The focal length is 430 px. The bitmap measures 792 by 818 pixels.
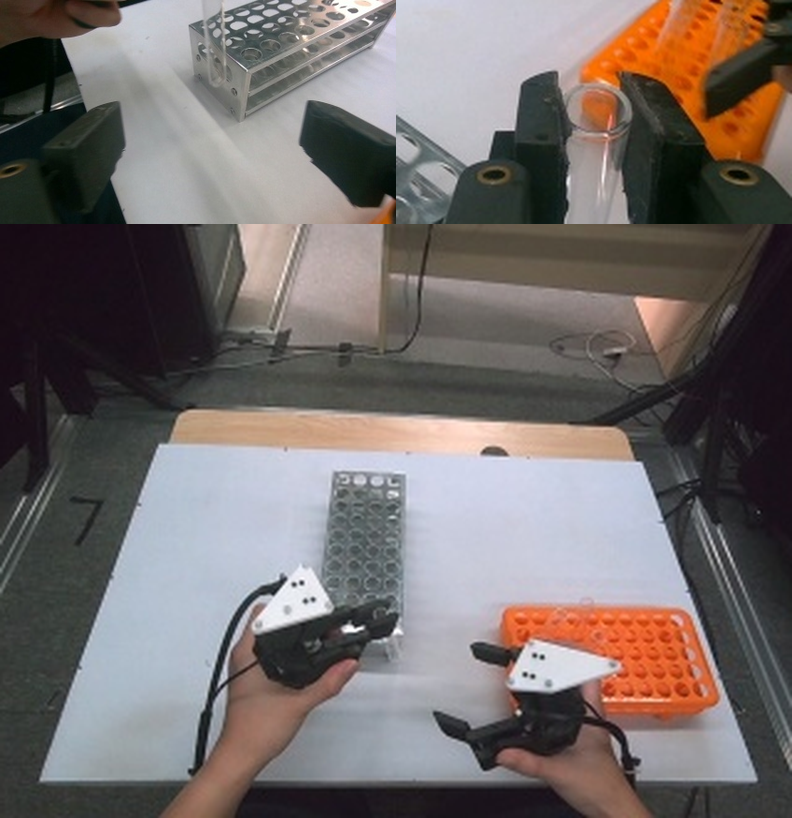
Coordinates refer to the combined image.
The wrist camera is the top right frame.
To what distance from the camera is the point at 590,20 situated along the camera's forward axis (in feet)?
1.451

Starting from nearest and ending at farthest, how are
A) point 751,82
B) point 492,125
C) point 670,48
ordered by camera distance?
point 751,82, point 492,125, point 670,48

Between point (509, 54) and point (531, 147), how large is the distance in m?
0.300

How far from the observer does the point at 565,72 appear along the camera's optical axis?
14.38 inches

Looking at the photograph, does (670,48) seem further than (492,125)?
Yes

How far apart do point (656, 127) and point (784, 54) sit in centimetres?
13.4

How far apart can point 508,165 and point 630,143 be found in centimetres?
3.1

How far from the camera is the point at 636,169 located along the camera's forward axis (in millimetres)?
91

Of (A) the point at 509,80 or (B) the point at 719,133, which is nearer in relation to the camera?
(B) the point at 719,133

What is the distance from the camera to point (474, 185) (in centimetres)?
6.8

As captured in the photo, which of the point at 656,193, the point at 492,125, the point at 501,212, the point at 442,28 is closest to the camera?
the point at 501,212

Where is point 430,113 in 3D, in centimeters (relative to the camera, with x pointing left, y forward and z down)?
(11.5, 29.2, 0.1)

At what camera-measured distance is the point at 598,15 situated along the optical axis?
1.495 feet

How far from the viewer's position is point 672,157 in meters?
0.080

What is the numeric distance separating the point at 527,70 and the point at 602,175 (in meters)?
0.271

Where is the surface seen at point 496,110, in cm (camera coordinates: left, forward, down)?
(7.3, 31.1, -0.1)

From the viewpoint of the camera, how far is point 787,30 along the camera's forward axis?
0.194 metres

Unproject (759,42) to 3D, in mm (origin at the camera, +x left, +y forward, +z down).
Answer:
(-72, 198, -31)

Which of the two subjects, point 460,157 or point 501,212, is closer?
point 501,212

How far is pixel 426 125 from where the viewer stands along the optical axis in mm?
282

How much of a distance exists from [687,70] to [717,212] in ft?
0.861

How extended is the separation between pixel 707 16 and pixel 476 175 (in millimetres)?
364

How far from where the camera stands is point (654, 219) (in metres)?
0.085
